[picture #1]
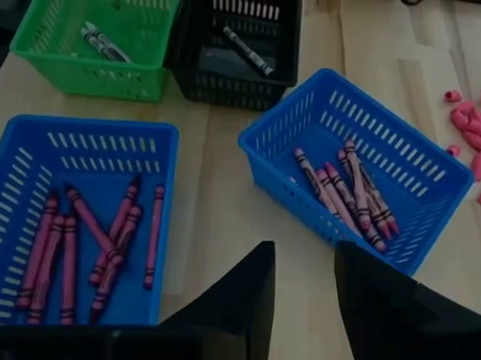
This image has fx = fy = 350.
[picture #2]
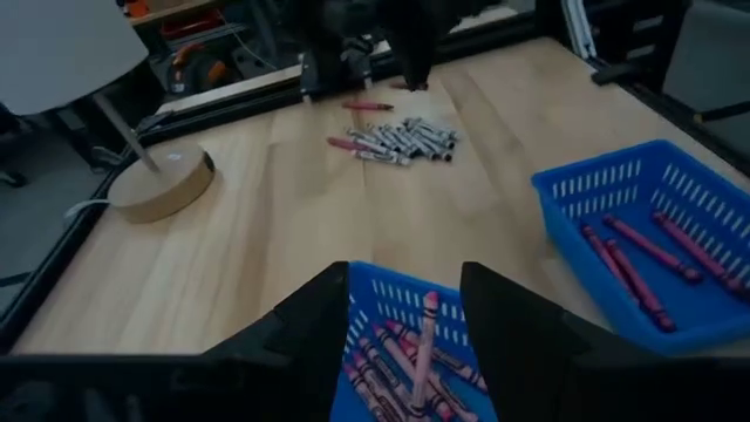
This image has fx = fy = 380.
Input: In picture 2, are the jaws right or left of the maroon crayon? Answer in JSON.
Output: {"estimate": "left"}
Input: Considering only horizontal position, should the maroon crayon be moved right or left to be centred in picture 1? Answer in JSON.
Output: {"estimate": "right"}
